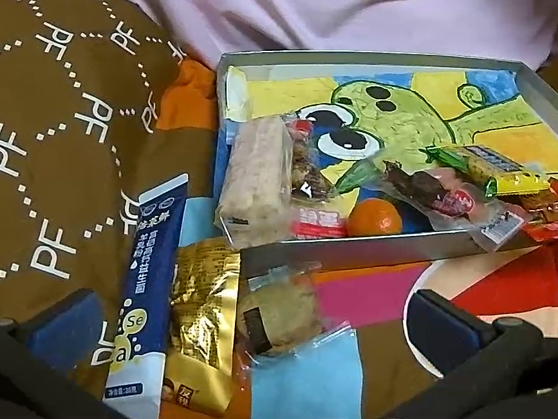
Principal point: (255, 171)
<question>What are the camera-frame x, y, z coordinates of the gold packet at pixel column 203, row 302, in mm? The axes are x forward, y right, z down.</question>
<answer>[258, -29, 68]</answer>
